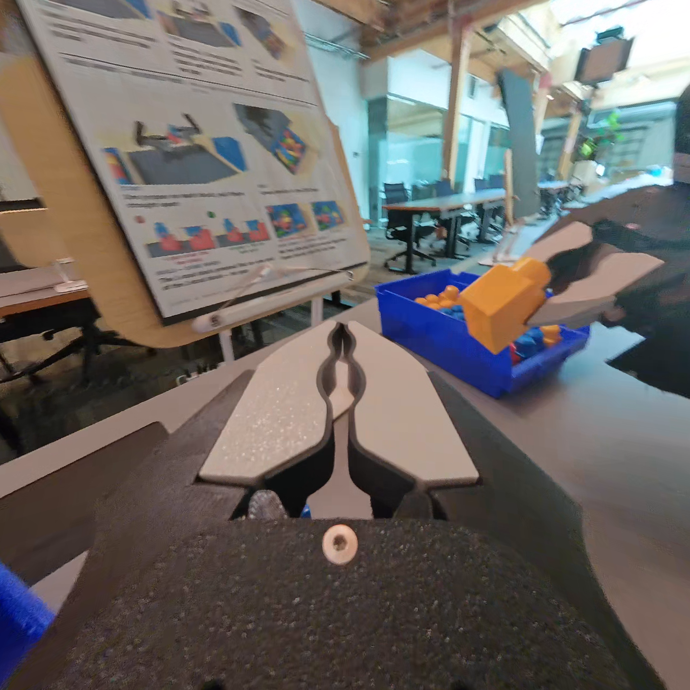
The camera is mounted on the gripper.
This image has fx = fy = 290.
Is the spot at pixel (603, 363) more in the foreground than the spot at pixel (312, 682)? True or false?
Answer: False
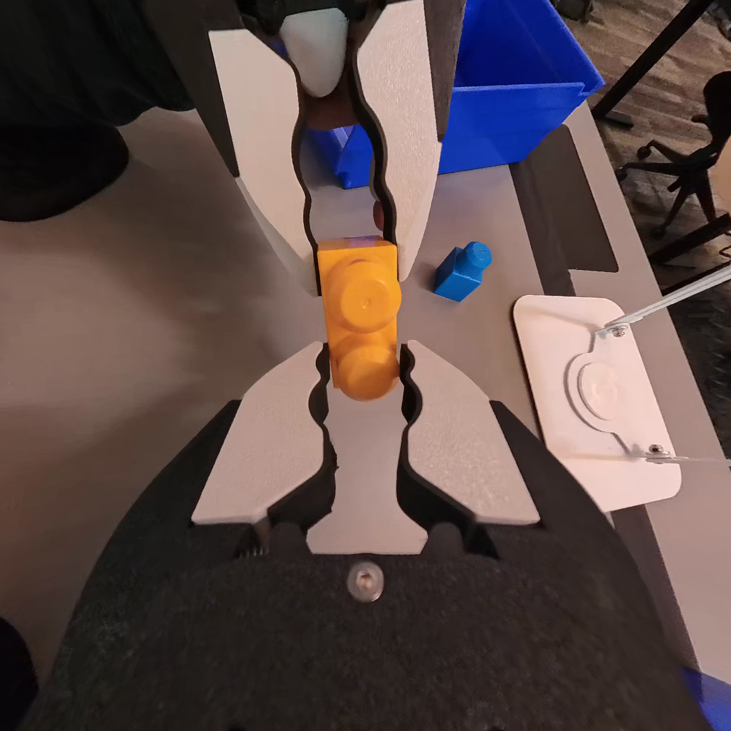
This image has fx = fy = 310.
Is the spot at pixel (712, 153) more in the foreground than the spot at pixel (13, 304)? True or false?
Answer: False
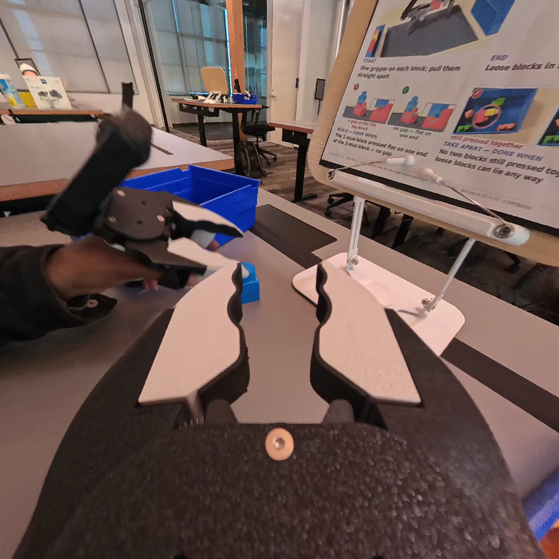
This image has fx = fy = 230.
Is the spot at pixel (292, 320) more in the foreground than the spot at pixel (47, 50)? True or false?
Answer: True
